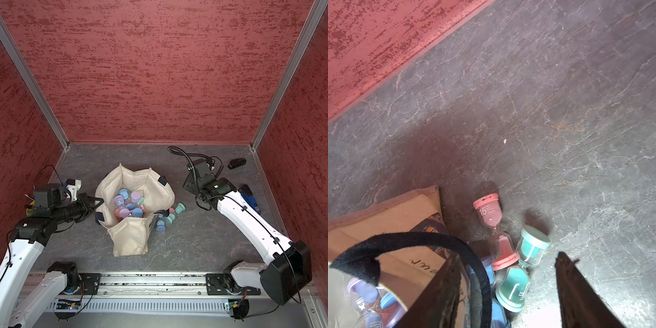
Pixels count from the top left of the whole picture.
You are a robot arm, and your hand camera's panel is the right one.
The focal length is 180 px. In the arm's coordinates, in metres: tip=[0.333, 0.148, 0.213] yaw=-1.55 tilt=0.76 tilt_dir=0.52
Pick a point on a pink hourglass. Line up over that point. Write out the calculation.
Pink hourglass: pixel (492, 217)
Going straight down, the gripper lands at: (562, 221)
Offset right in the image ≈ -0.099 m
Offset up in the image ≈ 0.005 m
Image right, in the arm's axes = (cos(yaw), sin(yaw)) = (cos(-1.55), sin(-1.55)) = (0.021, -1.000)
Image up, in the arm's axes = (-sin(yaw), cos(yaw)) = (1.000, 0.021)
Move = offset right · image right + offset up · image up = -0.099 · (0.021, -1.000) + 0.005 · (1.000, 0.021) = (0.003, 0.099) m
Target = tip + move = (0.333, 0.148) + (0.003, 0.099) = (0.336, 0.247) m
Length of the move = √(0.003² + 0.099²) = 0.099 m
Already lined up (within 0.02 m)? 0.099 ≥ 0.02, so no
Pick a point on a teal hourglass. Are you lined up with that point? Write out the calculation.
Teal hourglass: pixel (517, 279)
Going straight down, the gripper lands at: (562, 221)
Offset right in the image ≈ -0.064 m
Offset up in the image ≈ -0.078 m
Image right, in the arm's axes = (cos(yaw), sin(yaw)) = (cos(-1.55), sin(-1.55)) = (0.021, -1.000)
Image up, in the arm's axes = (-sin(yaw), cos(yaw)) = (1.000, 0.021)
Move = offset right · image right + offset up · image up = -0.064 · (0.021, -1.000) + (-0.078) · (1.000, 0.021) = (-0.079, 0.062) m
Target = tip + move = (0.333, 0.148) + (-0.079, 0.062) = (0.254, 0.210) m
Length of the move = √((-0.079)² + 0.062²) = 0.100 m
Lined up (within 0.02 m)? 0.100 ≥ 0.02, so no
